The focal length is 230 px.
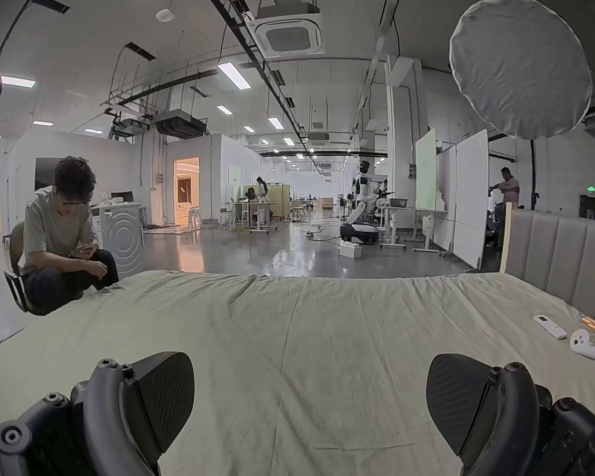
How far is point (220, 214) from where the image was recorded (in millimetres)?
6602

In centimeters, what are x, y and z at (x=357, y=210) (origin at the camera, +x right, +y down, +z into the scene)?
(106.5, -49.3, 400.3)

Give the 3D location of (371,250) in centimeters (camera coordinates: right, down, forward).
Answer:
(118.9, 20.2, 357.3)

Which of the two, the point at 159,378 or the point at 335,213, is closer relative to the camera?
the point at 159,378

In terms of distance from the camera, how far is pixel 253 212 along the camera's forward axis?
20.512 ft

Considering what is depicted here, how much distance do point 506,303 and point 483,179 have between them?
2268mm

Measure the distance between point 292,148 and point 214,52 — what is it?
4.139 metres

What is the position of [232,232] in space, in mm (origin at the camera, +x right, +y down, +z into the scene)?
(-1631, -142, 5631)

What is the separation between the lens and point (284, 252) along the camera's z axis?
12.019 feet

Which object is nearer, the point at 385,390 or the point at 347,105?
the point at 385,390

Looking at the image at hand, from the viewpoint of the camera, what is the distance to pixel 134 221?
217.1 centimetres

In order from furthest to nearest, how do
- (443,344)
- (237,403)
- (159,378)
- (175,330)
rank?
(175,330), (443,344), (237,403), (159,378)

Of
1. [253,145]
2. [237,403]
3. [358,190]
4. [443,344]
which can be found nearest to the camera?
[237,403]

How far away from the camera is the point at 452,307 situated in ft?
2.071

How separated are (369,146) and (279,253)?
5076 mm

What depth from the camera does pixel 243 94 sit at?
607.9 centimetres

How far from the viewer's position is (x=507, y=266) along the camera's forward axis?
2.807 feet

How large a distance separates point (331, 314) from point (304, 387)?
1.009 feet

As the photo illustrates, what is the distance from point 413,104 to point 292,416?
680.1 centimetres

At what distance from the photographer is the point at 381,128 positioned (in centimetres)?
639.4

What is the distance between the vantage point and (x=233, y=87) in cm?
578.0

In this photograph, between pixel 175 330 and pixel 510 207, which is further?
pixel 510 207

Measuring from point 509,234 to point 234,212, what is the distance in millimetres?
6424
